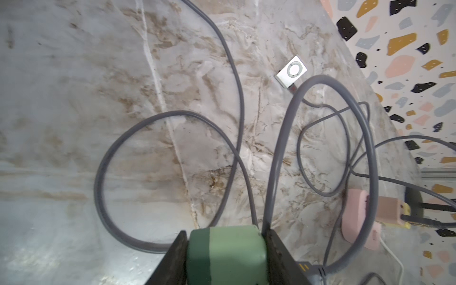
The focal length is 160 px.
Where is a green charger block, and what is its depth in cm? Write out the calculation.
Location: (227, 253)
Edge pixels: (187, 254), (266, 254)
Size in the image = 266 - 187 = 79 px
True size ~ 3.7 cm
Distance = focal length * true size / size in the image = 160 * 3.7 / 79 = 7.5 cm
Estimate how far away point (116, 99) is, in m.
0.150
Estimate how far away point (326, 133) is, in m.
0.322
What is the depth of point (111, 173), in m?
0.141
